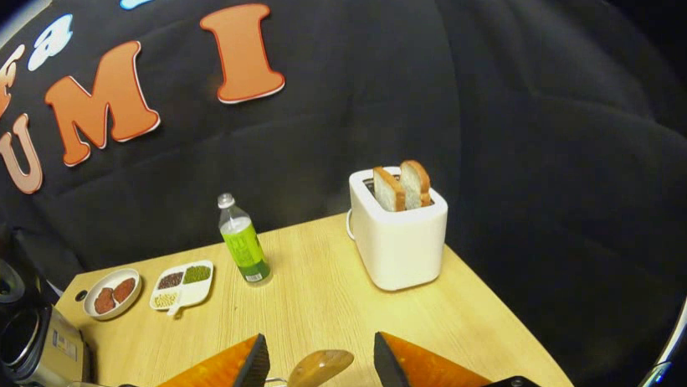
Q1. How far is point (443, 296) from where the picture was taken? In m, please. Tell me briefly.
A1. Along the camera's viewing axis, point (443, 296) is 0.395 meters out.

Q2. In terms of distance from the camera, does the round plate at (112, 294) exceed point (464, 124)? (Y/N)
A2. N

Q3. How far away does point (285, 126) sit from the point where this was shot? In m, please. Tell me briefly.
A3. The distance between the lens and point (285, 126) is 0.637 meters.

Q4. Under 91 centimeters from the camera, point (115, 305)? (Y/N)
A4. Y

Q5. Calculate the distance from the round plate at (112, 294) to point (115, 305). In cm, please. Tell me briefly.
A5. The 3D distance between the round plate at (112, 294) and point (115, 305) comes to 6.3 centimeters.

